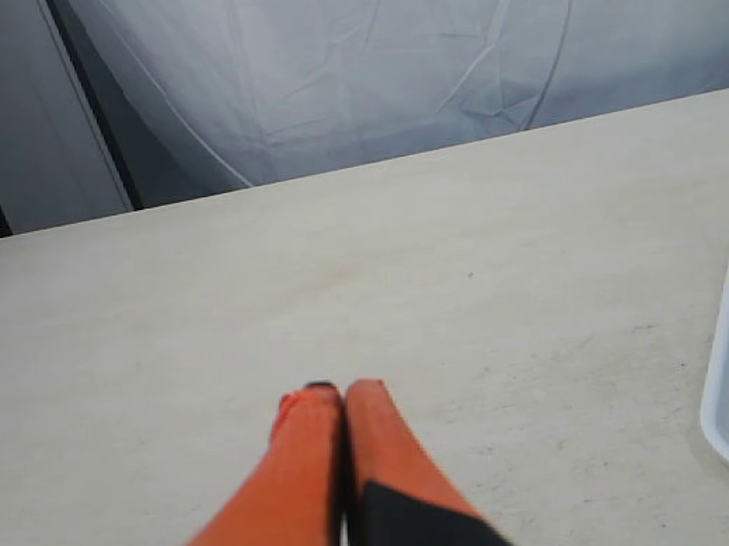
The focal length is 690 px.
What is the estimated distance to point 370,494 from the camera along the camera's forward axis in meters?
0.081

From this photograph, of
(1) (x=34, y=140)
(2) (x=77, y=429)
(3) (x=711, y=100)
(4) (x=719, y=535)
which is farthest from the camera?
(1) (x=34, y=140)

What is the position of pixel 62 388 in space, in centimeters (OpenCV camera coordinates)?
(-21.1, 8.1, 47.9)

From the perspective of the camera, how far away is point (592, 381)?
1.303 feet

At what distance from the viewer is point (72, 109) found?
0.851 metres

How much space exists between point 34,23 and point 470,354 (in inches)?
25.83

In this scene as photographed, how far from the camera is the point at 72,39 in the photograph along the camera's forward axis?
761mm

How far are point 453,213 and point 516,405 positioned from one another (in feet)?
0.784

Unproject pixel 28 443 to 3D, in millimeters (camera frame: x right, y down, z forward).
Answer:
(-213, 108, 435)

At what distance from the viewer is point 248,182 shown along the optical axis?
0.826 m

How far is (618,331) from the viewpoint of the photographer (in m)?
0.430

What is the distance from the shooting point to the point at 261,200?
701 millimetres

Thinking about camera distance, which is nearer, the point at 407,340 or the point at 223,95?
the point at 407,340

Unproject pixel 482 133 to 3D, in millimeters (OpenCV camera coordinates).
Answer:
(135, -160, 792)

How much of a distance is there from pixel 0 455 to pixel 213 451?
0.143 m

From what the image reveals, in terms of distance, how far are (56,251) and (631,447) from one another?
21.91 inches

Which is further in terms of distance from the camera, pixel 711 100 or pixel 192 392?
pixel 711 100

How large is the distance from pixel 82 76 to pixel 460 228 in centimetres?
50.1

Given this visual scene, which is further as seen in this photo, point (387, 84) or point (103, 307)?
point (387, 84)

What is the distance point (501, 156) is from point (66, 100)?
0.541 m

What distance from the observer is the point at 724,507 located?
32.0 centimetres

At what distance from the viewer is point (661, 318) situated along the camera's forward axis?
1.427 ft

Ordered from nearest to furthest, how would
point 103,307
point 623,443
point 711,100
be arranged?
point 623,443 < point 103,307 < point 711,100
